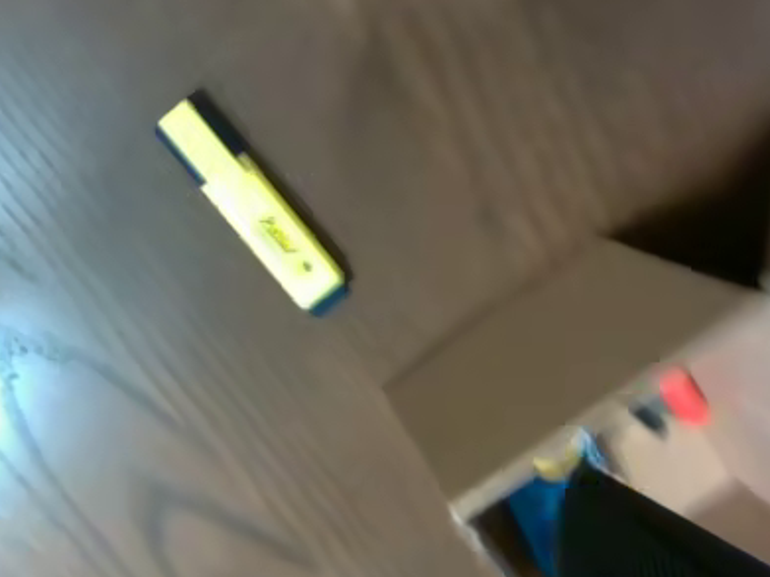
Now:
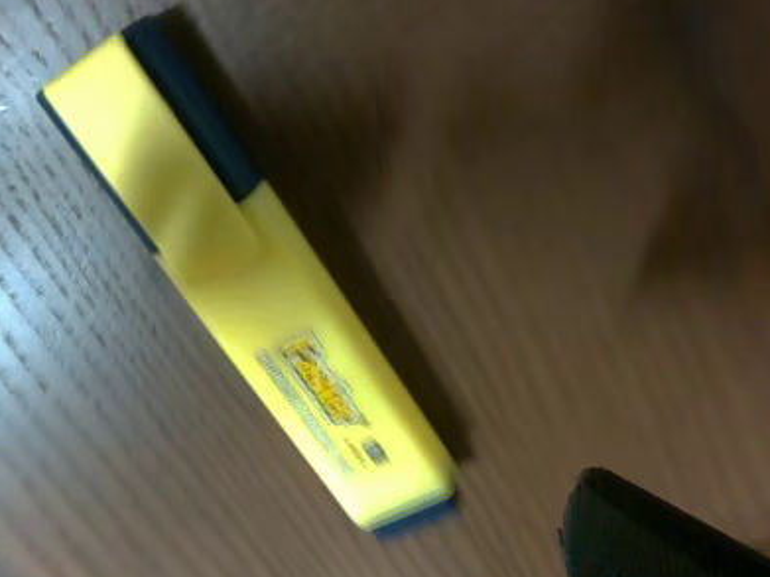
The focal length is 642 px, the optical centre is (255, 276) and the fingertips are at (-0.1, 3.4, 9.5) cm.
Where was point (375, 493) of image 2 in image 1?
[309, 287]
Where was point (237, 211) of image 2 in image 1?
[237, 164]
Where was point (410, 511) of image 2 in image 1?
[326, 295]
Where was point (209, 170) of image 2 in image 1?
[224, 148]
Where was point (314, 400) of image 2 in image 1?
[275, 241]
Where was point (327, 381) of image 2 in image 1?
[280, 232]
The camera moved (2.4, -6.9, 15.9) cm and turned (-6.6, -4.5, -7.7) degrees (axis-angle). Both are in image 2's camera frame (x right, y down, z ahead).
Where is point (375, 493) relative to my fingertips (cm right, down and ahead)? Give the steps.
Same point in image 1: (309, 287)
Lens distortion: small
With the camera's turn undone = (309, 287) rotated by (6.6, 4.5, 7.7) degrees = (363, 223)
Disparity in y = 223 − 493 = -270 px
Pixels from centre = 223 − 276 = -53 px
Depth = (focal length × move down − pixels from centre × move ahead) / disparity = (642 × (-6.9) − (-53) × 15.9) / (-270) = (-4429.8 − (-842.7)) / (-270) = -3587.1 / (-270) = 13.3 cm
Right of the camera = (x − centre x) × depth / focal length = (375 − 255) × 13.3 / 642 = 2.5 cm
Down from the camera = (y − centre y) × depth / focal length = (493 − 276) × 13.3 / 642 = 4.5 cm
Offset = (right, down, depth) − fingertips = (2.5, 4.5, 13.3) − (-0.1, 3.4, 9.5) = (2.6, 1.1, 3.8) cm
If I closed now, would that point be between the fingertips? no
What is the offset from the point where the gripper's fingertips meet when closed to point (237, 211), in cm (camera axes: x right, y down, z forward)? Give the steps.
Same point in image 1: (237, 164)
Lens distortion: small
With the camera's turn undone = (237, 164) rotated by (6.6, 4.5, 7.7) degrees = (308, 88)
Disparity in y = 88 − 211 = -123 px
Pixels from centre = 88 − 276 = -188 px
Depth = (focal length × move down − pixels from centre × move ahead) / disparity = (642 × (-6.9) − (-188) × 15.9) / (-123) = (-4429.8 − (-2989.2)) / (-123) = -1440.6 / (-123) = 11.7 cm
Right of the camera = (x − centre x) × depth / focal length = (237 − 255) × 11.7 / 642 = -0.3 cm
Down from the camera = (y − centre y) × depth / focal length = (211 − 276) × 11.7 / 642 = -1.2 cm
Offset = (right, down, depth) − fingertips = (-0.3, -1.2, 11.7) − (-0.1, 3.4, 9.5) = (-0.2, -4.6, 2.2) cm
If I closed now, would that point be between the fingertips? no
